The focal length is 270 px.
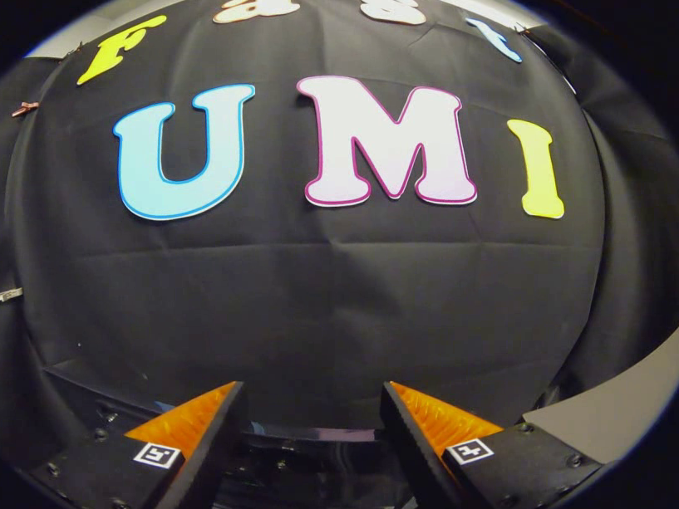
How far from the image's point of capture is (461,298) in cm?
52.4

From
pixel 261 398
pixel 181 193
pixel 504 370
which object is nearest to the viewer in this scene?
pixel 181 193

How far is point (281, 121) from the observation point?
0.444 metres

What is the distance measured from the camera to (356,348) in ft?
1.667

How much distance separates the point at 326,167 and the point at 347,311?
30.6 cm

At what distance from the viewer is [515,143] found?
505 mm

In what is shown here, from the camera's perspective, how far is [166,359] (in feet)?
1.523

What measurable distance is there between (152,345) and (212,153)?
1.557 ft

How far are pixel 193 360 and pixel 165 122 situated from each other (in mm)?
583

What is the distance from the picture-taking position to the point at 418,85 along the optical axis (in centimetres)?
46.5

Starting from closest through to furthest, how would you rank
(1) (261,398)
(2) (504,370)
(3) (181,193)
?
(3) (181,193), (1) (261,398), (2) (504,370)

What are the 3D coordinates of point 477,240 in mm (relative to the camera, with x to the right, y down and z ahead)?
(287, -39, 516)

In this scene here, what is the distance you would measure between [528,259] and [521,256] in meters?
0.029

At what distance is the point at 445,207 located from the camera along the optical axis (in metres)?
0.500

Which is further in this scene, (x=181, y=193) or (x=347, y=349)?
(x=347, y=349)

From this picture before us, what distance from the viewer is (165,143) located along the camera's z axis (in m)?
0.417

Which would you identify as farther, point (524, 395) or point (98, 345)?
point (524, 395)

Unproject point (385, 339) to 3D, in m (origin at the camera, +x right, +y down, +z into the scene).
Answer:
(0.094, 0.191, 0.513)

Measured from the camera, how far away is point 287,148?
0.452 metres

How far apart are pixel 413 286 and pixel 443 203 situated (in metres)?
0.195

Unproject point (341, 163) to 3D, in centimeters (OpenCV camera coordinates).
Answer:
(0.7, -18.7, 46.6)

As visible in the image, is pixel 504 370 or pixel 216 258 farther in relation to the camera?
pixel 504 370

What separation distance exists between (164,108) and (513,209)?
31.32 inches
